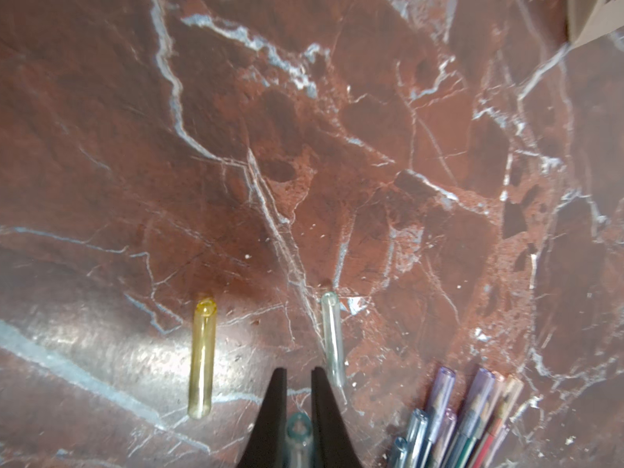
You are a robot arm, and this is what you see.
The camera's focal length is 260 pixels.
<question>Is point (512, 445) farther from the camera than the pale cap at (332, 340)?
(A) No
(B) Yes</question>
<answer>B</answer>
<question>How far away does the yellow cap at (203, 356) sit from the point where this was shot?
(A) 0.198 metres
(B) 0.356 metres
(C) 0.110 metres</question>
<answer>C</answer>
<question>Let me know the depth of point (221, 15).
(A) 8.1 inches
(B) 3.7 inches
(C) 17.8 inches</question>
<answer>B</answer>
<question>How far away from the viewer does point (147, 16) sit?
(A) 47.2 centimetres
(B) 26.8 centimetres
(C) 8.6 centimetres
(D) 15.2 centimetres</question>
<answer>C</answer>
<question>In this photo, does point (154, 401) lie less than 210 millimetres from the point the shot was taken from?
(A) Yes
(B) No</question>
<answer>A</answer>
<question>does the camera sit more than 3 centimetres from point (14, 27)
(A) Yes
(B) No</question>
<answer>A</answer>
